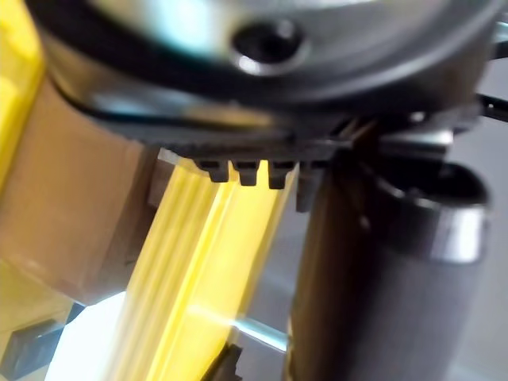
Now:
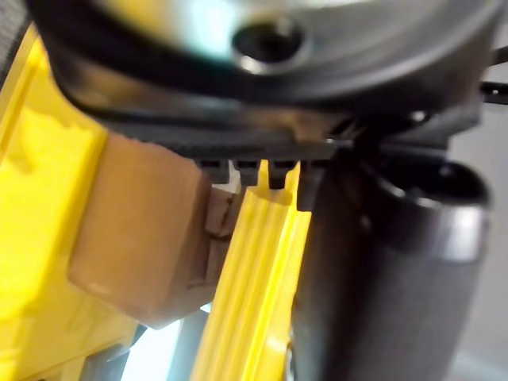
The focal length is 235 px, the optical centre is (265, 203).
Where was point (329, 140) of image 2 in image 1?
on the gripper
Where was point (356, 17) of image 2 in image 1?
on the gripper
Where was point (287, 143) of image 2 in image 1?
on the gripper
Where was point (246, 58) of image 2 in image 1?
moved
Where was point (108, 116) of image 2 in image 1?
on the gripper
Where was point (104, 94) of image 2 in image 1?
on the gripper
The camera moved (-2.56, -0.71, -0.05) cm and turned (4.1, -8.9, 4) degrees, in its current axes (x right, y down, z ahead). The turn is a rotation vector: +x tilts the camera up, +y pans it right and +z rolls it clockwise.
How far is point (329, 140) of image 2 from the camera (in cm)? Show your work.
Same point in image 1: it moves with the camera, so can't triangulate
Depth: about 6.0 cm
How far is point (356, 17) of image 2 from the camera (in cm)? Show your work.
Same point in image 1: it moves with the camera, so can't triangulate
Depth: about 3.8 cm
